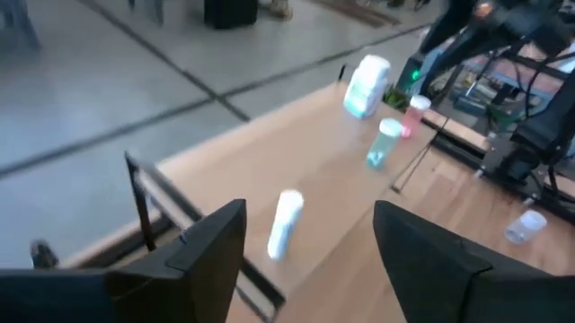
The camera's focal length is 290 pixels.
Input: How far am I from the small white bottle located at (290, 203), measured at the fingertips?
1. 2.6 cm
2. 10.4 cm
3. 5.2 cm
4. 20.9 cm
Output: 2. 10.4 cm
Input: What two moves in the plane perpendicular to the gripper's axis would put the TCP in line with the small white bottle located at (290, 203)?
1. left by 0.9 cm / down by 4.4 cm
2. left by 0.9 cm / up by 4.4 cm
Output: 1. left by 0.9 cm / down by 4.4 cm
